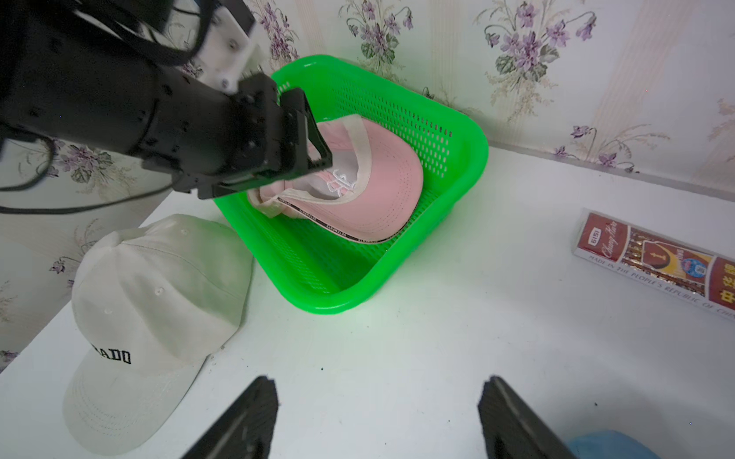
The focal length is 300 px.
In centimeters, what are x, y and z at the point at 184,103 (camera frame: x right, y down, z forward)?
(-10.7, -6.8, 17.2)

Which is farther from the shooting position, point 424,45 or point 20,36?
point 424,45

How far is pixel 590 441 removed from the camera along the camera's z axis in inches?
8.38

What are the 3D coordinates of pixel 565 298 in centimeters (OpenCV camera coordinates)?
(20.7, 6.7, 30.6)

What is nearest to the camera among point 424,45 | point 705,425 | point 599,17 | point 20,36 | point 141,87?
point 20,36

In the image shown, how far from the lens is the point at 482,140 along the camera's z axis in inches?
12.34

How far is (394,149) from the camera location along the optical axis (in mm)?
408

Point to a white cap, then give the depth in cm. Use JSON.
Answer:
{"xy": [153, 299], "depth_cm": 31.0}

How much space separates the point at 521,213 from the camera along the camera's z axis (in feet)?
1.198

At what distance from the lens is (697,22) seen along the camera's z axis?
0.261 meters

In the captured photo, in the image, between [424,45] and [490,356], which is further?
[424,45]

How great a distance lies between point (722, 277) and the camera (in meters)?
0.270

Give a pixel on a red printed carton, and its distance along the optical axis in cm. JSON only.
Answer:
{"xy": [687, 266], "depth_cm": 28.1}

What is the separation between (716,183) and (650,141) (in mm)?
87

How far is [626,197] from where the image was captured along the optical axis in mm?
345

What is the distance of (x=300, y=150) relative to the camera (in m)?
0.217

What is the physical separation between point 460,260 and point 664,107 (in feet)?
0.888

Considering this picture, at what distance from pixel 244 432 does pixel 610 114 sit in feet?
1.513

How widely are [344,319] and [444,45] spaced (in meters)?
0.362
